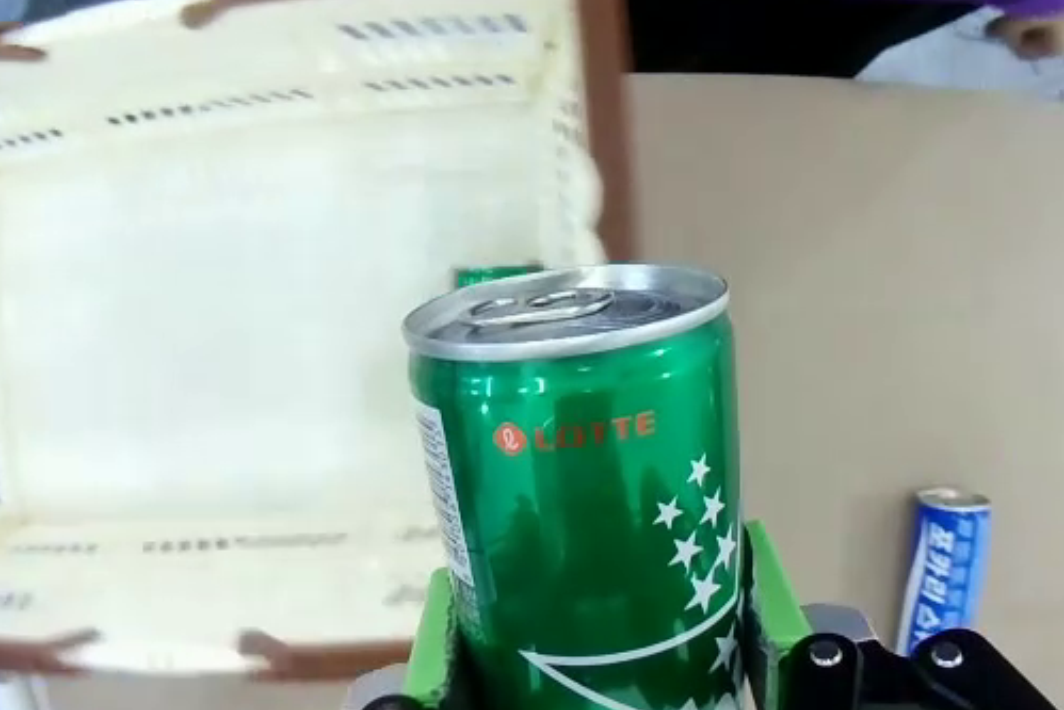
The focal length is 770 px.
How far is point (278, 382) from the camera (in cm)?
43.8
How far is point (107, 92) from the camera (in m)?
0.307
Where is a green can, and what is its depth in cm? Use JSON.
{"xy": [583, 534], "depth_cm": 10.5}
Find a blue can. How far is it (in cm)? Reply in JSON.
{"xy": [941, 566], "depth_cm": 45.8}
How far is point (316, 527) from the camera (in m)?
0.436
